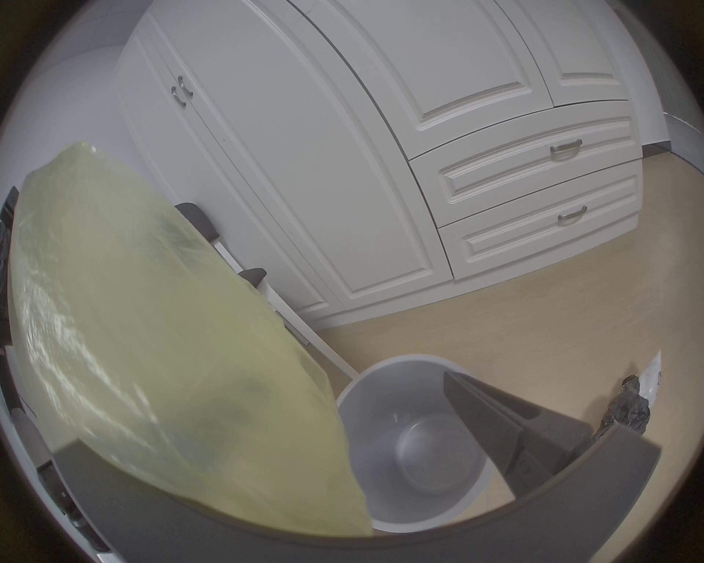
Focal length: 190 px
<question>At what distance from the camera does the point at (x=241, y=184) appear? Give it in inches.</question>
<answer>Maybe 18.8in.</answer>
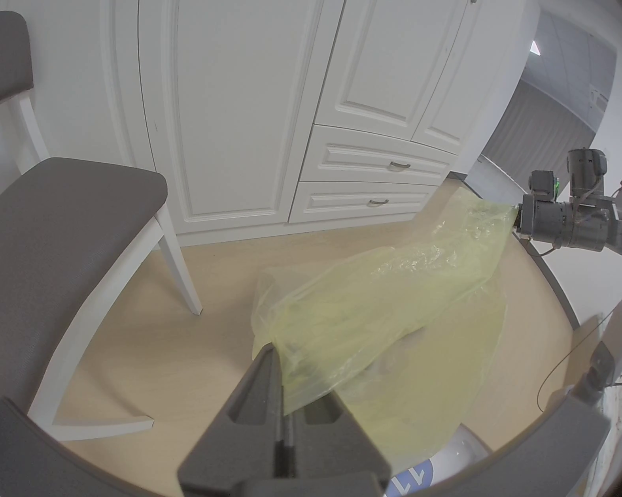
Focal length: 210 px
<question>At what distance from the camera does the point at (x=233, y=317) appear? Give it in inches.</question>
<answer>Maybe 21.8in.</answer>
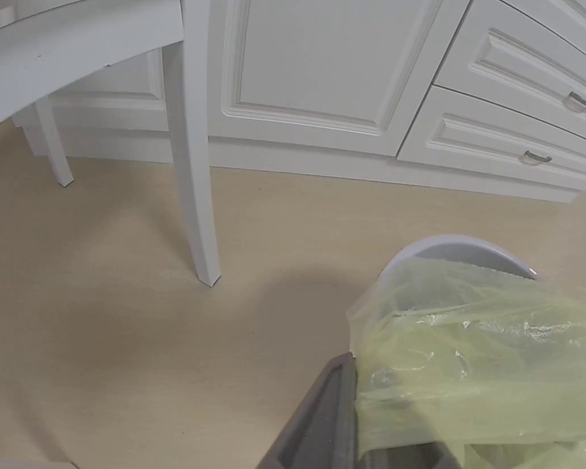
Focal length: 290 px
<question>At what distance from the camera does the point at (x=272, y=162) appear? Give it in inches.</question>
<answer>Maybe 23.7in.</answer>
